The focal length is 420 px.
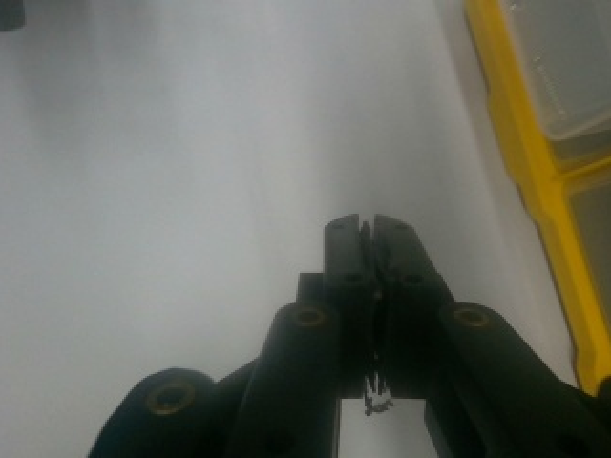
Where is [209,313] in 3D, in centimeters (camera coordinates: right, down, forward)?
(-5.3, 4.7, 23.1)

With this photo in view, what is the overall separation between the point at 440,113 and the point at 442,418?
0.726 ft

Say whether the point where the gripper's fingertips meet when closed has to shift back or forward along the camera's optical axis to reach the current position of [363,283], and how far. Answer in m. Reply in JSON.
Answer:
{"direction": "back", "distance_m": 0.033}

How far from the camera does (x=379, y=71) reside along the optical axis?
0.842 feet

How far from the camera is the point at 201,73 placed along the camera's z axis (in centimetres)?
24.9

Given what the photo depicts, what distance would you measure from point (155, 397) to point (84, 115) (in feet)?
0.747

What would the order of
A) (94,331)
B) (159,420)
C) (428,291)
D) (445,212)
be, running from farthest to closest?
(445,212)
(94,331)
(428,291)
(159,420)

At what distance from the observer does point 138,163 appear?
23.9 cm

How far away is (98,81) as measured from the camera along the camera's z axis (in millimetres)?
244

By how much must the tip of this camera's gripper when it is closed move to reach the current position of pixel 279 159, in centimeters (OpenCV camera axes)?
(-2.9, -4.7, 13.3)

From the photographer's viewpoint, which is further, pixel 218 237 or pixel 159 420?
pixel 218 237

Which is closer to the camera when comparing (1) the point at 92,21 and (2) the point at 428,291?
(2) the point at 428,291

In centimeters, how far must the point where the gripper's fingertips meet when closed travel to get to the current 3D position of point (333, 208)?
13.2

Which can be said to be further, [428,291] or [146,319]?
[146,319]

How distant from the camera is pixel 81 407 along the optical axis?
0.727ft

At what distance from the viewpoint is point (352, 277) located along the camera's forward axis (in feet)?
0.270

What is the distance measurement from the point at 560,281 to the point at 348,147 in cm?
14.6

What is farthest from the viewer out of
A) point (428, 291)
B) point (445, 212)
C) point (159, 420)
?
point (445, 212)

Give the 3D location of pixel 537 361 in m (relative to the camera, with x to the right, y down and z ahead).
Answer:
(0.035, 0.020, 0.060)

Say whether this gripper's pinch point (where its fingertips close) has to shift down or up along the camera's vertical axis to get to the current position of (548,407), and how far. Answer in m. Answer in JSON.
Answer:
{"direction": "down", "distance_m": 0.017}

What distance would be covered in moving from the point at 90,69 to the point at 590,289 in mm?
310

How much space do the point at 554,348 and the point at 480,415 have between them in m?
0.229

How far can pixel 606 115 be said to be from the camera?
18.1 centimetres

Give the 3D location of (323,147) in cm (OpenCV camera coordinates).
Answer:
(1.1, -4.8, 24.8)

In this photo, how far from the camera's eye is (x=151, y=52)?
0.248 m

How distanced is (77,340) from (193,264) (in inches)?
2.83

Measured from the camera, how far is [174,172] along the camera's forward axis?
9.44 inches
